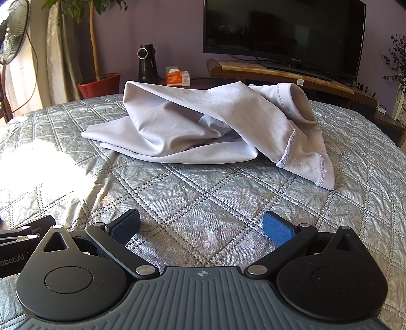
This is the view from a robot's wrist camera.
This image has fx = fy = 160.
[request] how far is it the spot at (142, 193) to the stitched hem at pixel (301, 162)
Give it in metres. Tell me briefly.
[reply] Looks like 0.158 metres.
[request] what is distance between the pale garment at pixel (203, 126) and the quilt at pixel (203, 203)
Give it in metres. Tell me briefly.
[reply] Looks like 0.089 metres.
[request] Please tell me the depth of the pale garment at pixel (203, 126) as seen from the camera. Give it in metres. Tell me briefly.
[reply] I'd say 0.196 metres.
